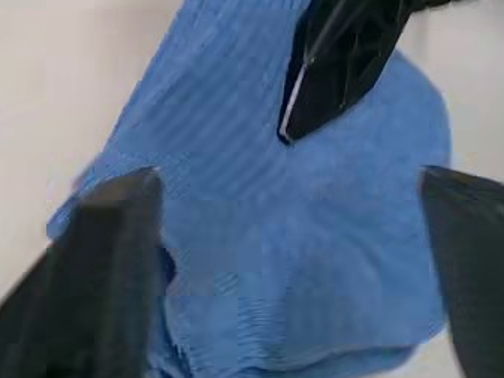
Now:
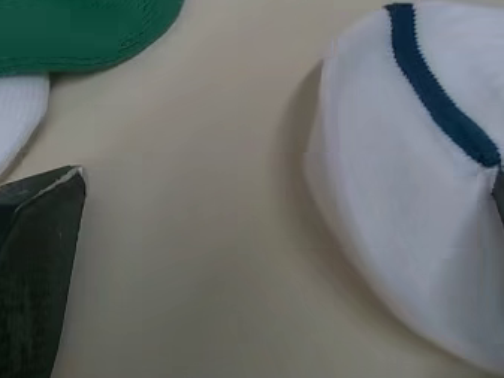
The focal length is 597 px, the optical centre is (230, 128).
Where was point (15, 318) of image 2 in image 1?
on the gripper
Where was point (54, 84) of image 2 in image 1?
out of view
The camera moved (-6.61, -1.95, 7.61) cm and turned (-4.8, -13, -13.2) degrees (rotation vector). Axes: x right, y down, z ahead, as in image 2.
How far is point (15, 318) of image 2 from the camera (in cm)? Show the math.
Match in image 1: it moves with the camera, so can't triangulate
Estimated depth ~ 6.8 cm
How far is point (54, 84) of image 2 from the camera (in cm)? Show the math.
Match in image 1: out of view, so can't triangulate
Estimated depth ~ 11.7 cm
